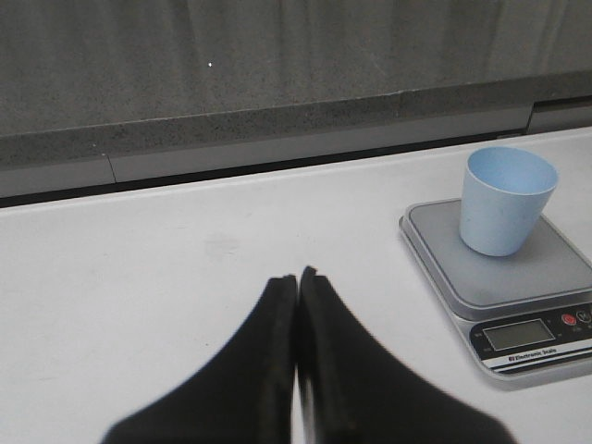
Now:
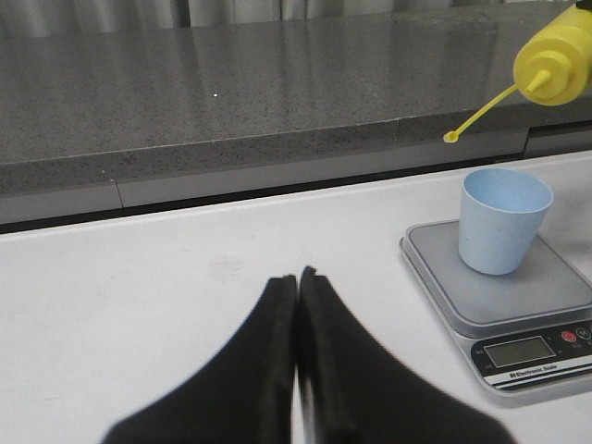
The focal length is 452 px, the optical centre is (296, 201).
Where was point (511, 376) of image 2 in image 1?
[510, 360]
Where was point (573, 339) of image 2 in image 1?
[574, 323]
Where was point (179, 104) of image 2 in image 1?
[173, 75]
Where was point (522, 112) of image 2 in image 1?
[528, 86]
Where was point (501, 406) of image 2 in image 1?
[500, 390]
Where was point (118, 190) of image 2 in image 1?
[111, 164]
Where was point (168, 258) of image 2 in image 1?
[163, 235]
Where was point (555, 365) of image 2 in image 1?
[554, 349]
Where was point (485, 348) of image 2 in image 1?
[484, 330]
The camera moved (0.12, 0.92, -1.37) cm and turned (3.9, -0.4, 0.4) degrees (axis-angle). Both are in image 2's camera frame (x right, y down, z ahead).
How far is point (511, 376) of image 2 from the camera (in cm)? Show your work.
Match in image 1: (510, 360)
Lens distortion: small
Corrected for the turn = (510, 360) rotated by (-3.9, 0.4, -0.4) degrees = (521, 395)
Disparity in y = 395 − 376 = 19 px
Pixels from centre = 395 − 201 = 194 px
Depth = (focal length × move down − pixels from centre × move ahead) ÷ disparity = (452 × 0.92 − 194 × (-1.37)) ÷ 19 = (415.84 − (-265.78)) ÷ 19 = 681.62 ÷ 19 = 35.9 cm
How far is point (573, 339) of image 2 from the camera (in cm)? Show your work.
Match in image 1: (574, 323)
Lens distortion: small
Corrected for the turn = (574, 323) rotated by (-3.9, 0.4, -0.4) degrees = (585, 355)
Disparity in y = 355 − 339 = 16 px
Pixels from centre = 355 − 201 = 154 px
Depth = (focal length × move down − pixels from centre × move ahead) ÷ disparity = (452 × 0.92 − 154 × (-1.37)) ÷ 16 = (415.84 − (-210.98)) ÷ 16 = 626.82 ÷ 16 = 39.2 cm
